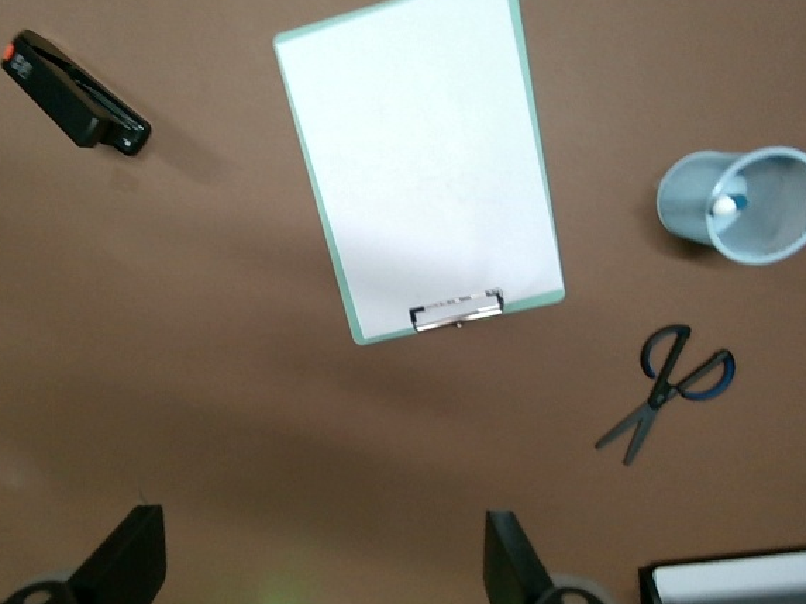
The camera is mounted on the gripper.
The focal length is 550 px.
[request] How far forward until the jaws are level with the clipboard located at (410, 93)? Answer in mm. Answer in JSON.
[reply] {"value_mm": 372}
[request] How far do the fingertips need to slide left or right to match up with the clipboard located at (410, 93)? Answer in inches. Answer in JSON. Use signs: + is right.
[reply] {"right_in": 2.2}
